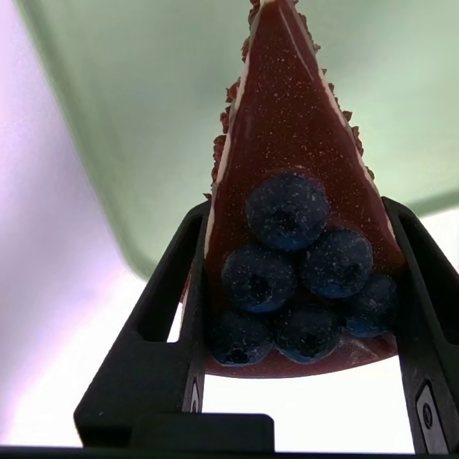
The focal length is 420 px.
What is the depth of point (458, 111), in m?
0.258
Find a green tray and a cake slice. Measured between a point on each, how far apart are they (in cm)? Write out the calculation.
Green tray: pixel (441, 64), depth ~ 24.0 cm
Cake slice: pixel (305, 260), depth ~ 9.7 cm
Offset across the image ~ 14.2 cm
Depth offset = 24.0 - 9.7 = 14.3 cm
Straight-line distance = sqrt(offset across the image**2 + depth offset**2) = sqrt(14.2**2 + 14.3**2) = 20.2 cm
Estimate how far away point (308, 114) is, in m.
0.094
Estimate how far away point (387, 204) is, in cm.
12.1
